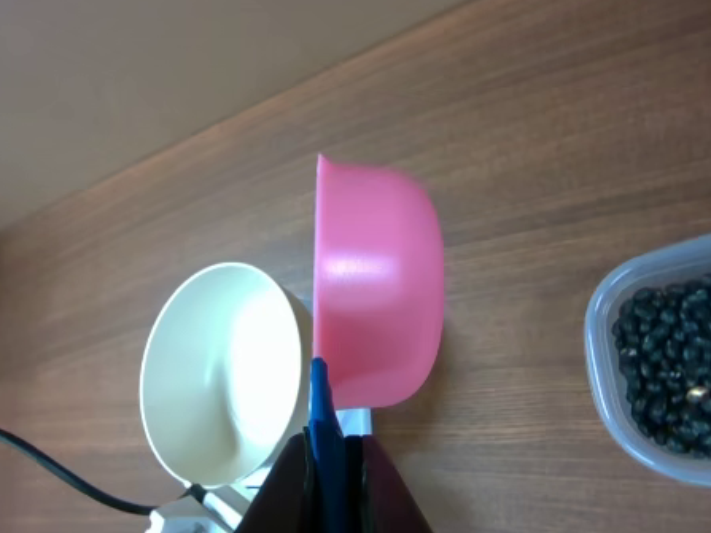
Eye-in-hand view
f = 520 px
In this photo, of point (x=107, y=142) and point (x=536, y=206), the more distant one is point (x=107, y=142).
Along the camera's viewing axis, point (x=239, y=31) is 501 mm out.
Point (x=242, y=260) is farther from the camera than point (x=207, y=514) by 250 mm.
As the crow flies, point (x=239, y=31) to point (x=449, y=89) is 213 mm.
Between point (x=261, y=186) and point (x=449, y=89), the one lying at greater depth is point (x=261, y=186).
